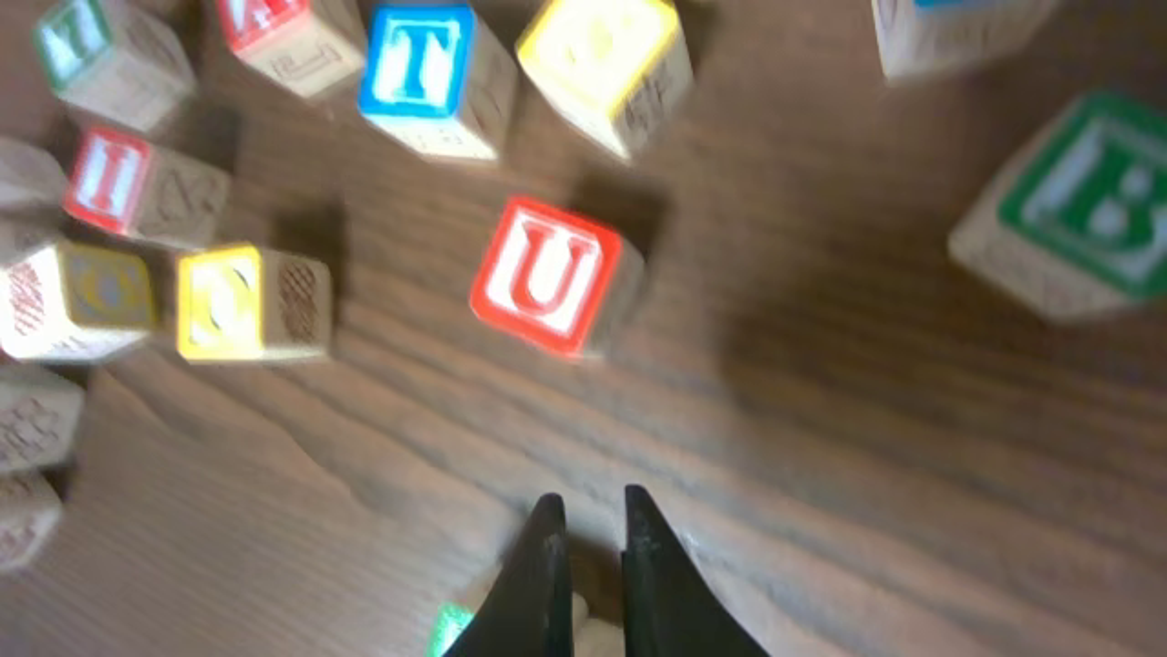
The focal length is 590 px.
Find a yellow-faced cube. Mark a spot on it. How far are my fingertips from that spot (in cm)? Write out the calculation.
Where the fingertips would meet: at (576, 543), depth ≈ 9.5 cm
Yellow-faced cube: at (252, 291), depth ≈ 16.3 cm
Ahead = object depth - fingertip depth = 16.3 - 9.5 = 6.8 cm
Right of the fingertips ≈ -9.0 cm
Down from the fingertips ≈ -4.4 cm
Total distance = √(ahead² + right² + down²) = √(6.8² + (-9.0)² + (-4.4)²) = 12.1 cm
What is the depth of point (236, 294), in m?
0.17
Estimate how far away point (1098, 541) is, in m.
0.13
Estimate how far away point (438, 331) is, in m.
0.18
